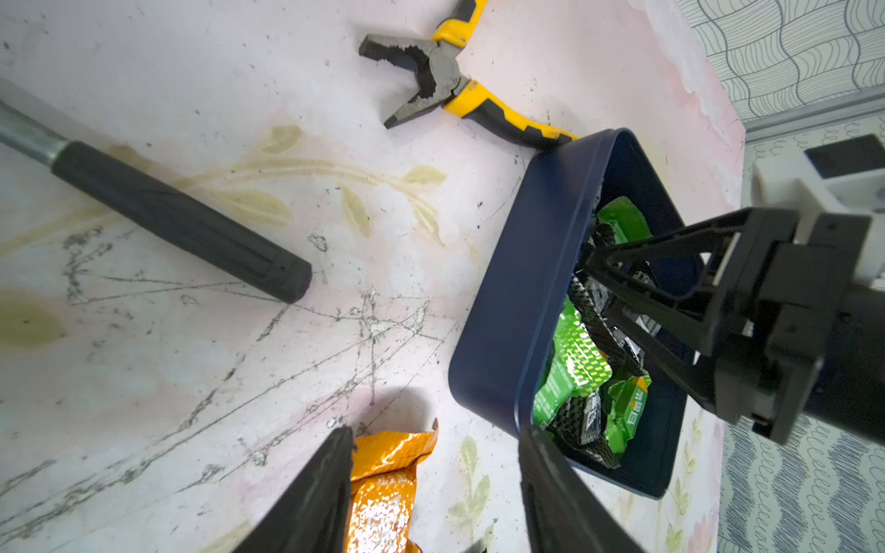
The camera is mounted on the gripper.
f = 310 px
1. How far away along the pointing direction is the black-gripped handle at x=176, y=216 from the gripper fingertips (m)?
That'd be 0.04 m.
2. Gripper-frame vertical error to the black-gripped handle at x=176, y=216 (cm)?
You'd move 5 cm up.
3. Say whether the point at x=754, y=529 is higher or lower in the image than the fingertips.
In the image, the point at x=754, y=529 appears lower than the fingertips.
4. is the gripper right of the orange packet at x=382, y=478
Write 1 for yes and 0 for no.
1
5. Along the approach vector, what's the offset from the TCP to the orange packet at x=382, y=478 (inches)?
Roughly 1 in.
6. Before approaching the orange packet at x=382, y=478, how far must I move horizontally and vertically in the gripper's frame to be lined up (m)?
Move the gripper 0.03 m left and 0.06 m down.
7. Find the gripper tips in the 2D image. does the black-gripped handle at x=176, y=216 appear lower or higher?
In the 2D image, the black-gripped handle at x=176, y=216 appears higher than the gripper tips.
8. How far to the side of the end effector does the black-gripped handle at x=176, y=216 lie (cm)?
Around 9 cm left.
